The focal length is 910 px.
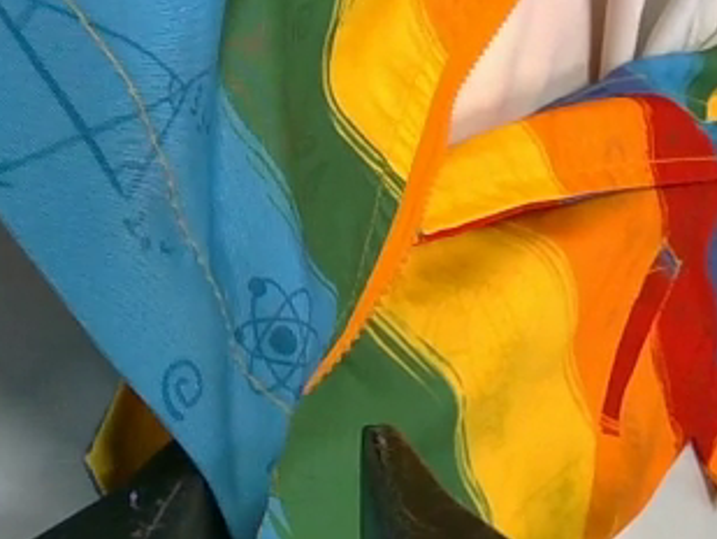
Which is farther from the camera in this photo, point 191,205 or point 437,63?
point 437,63

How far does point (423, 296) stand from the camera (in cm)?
22.0

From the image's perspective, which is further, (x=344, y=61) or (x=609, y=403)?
(x=609, y=403)

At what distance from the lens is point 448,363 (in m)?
0.222

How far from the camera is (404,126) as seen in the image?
0.190 m

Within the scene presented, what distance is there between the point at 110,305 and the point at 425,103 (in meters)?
0.103

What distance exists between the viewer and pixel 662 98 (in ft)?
0.987

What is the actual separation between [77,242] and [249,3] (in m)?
0.047

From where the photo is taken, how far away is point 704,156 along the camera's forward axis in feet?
1.049

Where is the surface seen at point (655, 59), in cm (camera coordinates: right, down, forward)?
(10.1, -7.1, 31.6)

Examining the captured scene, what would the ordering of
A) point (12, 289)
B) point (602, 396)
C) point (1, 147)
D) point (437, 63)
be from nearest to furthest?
point (1, 147) < point (12, 289) < point (437, 63) < point (602, 396)

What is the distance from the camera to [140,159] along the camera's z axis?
0.116 metres

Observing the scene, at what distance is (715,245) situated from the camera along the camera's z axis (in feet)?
1.144

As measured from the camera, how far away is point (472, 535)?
0.306 feet

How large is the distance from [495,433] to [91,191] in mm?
158

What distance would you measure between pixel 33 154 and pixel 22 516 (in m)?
0.064

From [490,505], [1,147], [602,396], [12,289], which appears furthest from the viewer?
[602,396]

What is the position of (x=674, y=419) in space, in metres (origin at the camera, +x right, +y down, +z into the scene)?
(0.117, 0.056, 0.338)

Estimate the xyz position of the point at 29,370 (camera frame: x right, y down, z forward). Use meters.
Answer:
(-0.052, 0.016, 0.141)

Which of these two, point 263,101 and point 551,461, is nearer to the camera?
point 263,101

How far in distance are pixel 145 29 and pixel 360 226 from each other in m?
0.067

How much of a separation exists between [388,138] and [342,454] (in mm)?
69

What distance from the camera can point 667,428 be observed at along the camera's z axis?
33.5cm
